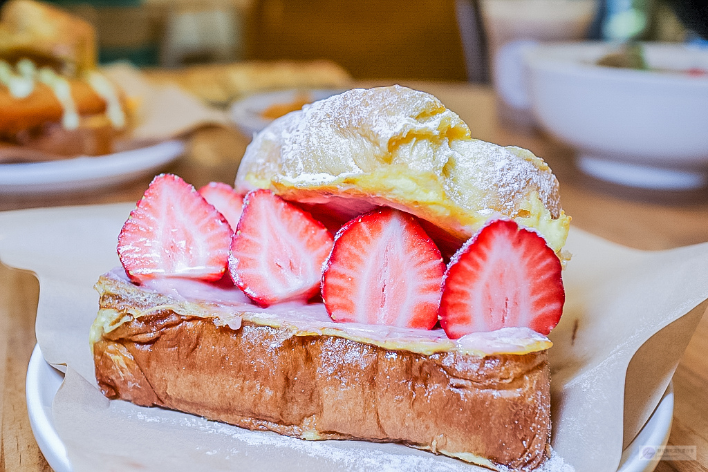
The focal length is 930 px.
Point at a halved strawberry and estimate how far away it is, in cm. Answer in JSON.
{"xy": [502, 283], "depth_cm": 24.2}
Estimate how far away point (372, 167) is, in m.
0.251
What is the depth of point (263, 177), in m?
0.277
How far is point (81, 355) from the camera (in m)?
0.268
